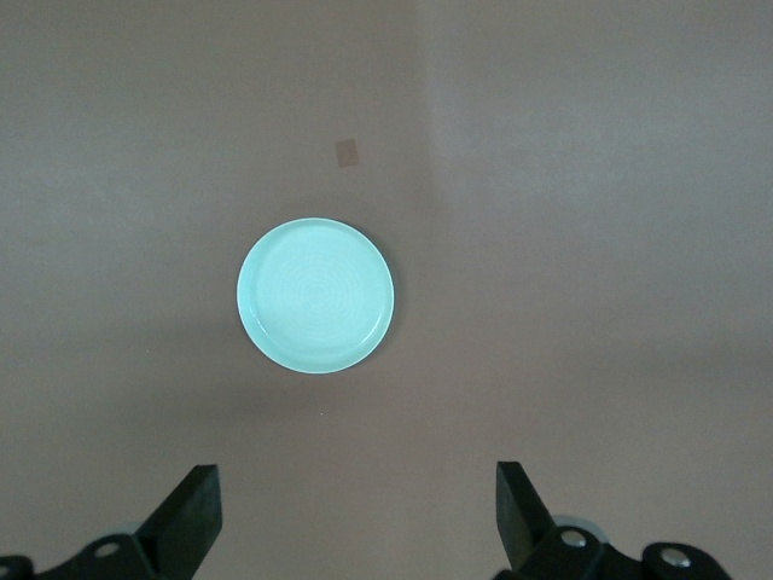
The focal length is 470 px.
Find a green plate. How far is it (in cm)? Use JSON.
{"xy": [315, 296], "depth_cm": 56.4}
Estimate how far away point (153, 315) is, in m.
0.570
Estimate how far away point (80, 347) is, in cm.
57.6
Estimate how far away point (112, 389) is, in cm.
58.3
